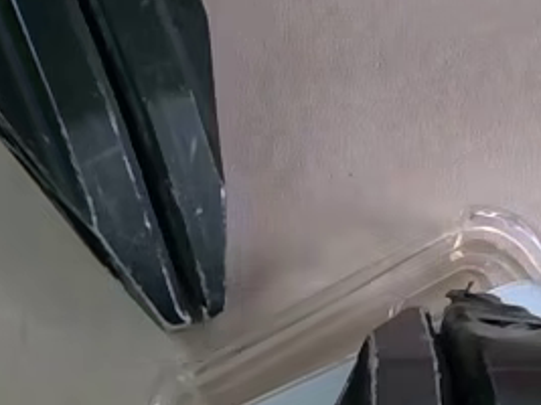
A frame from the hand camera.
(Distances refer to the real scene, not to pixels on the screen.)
[request] Based on this photo, what's the distance between the spot at pixel (487, 191) and the spot at pixel (82, 322)?
[reply] 5.8 cm
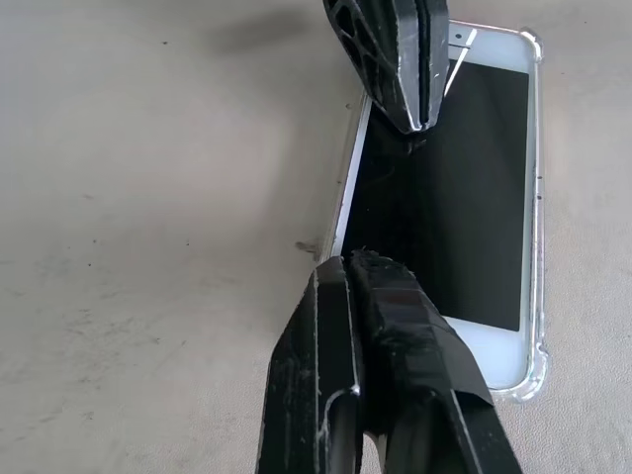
[request] Based on this photo, what's the distance between the spot at pixel (505, 379) and the spot at pixel (627, 305)?
[reply] 4.0 cm
